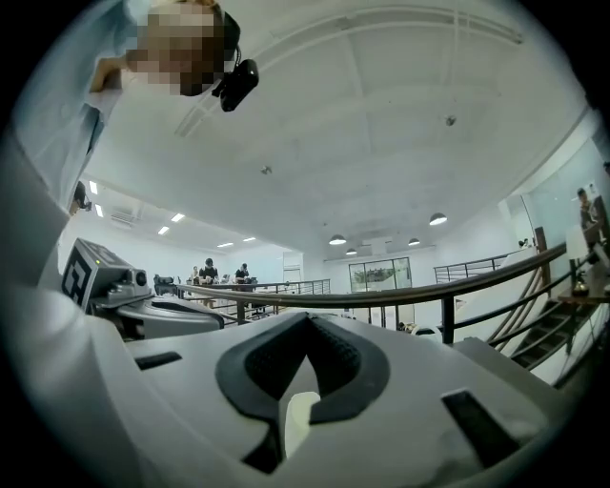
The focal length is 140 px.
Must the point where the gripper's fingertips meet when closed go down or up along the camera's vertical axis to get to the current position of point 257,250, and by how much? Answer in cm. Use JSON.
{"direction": "down", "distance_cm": 34.9}

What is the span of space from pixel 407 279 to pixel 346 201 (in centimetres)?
441.3

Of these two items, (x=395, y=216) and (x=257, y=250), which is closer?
(x=395, y=216)

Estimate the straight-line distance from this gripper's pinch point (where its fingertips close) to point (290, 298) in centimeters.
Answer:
85.0

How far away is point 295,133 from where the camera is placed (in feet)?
7.49

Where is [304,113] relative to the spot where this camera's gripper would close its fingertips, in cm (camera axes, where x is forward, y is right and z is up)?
(180.3, -2.7, 215.0)

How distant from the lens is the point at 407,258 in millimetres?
5622

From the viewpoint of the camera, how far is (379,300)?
0.67 metres

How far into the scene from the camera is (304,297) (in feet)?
2.81

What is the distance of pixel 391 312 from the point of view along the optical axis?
6.40m

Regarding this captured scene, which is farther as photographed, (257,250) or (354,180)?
(257,250)

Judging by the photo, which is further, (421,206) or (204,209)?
(421,206)

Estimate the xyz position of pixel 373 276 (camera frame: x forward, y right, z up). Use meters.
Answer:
(6.062, 2.994, -1.589)

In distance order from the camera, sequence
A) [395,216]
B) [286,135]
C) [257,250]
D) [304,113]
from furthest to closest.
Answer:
[257,250]
[395,216]
[286,135]
[304,113]

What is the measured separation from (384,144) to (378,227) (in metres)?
4.09

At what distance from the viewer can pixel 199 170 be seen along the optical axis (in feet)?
7.35

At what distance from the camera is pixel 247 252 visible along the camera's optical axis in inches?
263.01

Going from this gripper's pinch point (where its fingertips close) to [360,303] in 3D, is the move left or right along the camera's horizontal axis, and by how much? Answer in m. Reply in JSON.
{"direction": "right", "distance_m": 0.296}

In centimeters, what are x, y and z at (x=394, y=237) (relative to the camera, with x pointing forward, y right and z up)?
(572.2, 380.9, 16.6)

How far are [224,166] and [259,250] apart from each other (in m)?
4.41

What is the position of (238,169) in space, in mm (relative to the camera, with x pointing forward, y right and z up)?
(2916, -1547, 1655)

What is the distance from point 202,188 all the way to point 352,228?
5.42 meters

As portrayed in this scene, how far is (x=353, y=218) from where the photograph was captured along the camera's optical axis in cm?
543.3

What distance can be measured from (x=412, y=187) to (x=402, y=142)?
1.75 meters

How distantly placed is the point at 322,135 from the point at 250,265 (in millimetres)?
5901

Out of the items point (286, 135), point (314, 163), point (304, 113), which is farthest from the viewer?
point (314, 163)

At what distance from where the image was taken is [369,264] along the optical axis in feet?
20.54
